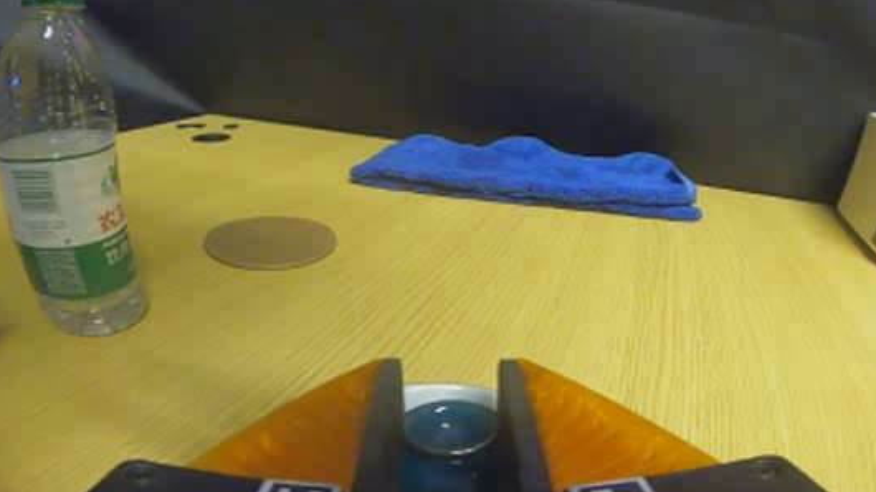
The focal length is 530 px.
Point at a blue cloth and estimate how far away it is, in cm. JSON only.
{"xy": [514, 170], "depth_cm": 53.7}
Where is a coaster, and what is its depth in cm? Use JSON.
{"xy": [271, 241], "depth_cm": 38.6}
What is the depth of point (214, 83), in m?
0.772
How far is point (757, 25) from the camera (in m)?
0.483
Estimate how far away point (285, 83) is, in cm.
72.7
